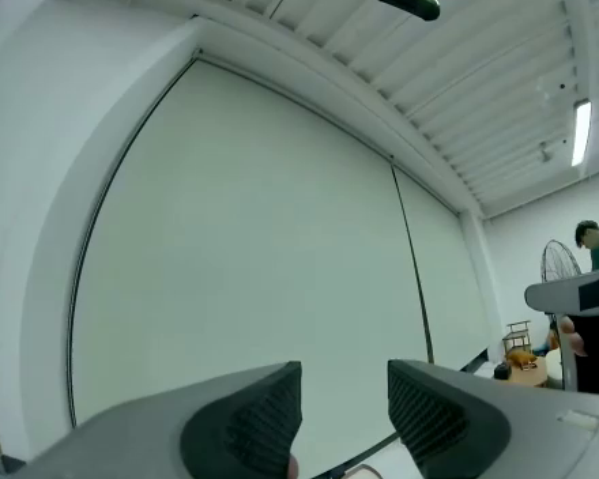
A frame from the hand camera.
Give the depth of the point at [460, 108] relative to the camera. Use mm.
I'd estimate 1437 mm.
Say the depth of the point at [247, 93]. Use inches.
The depth is 43.6 in.
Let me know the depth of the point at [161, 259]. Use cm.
61.0 cm.
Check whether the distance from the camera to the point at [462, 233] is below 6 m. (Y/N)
Y
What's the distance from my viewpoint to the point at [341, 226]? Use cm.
Its depth is about 107.7 cm.
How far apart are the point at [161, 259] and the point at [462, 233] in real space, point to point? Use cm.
Estimated: 326.1 cm.
